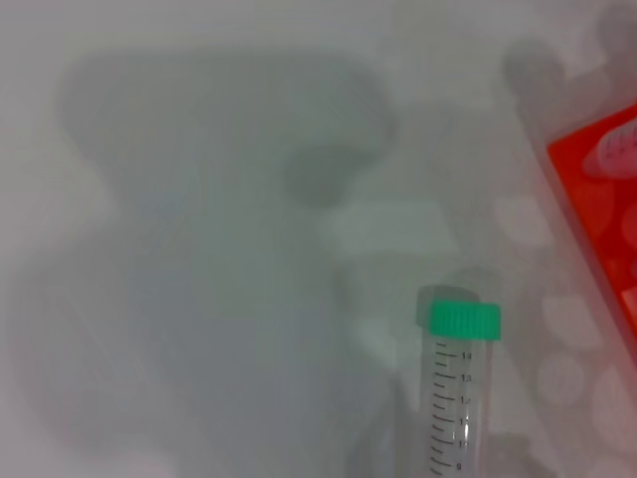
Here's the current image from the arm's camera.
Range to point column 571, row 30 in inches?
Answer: 8.3 in
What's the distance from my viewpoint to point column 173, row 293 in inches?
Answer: 7.4 in
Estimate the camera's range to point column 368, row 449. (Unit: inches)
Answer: 7.6 in
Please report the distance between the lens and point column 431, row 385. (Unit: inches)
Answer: 7.6 in
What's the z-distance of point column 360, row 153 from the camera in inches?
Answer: 7.9 in
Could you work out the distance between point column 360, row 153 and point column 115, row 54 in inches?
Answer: 3.3 in
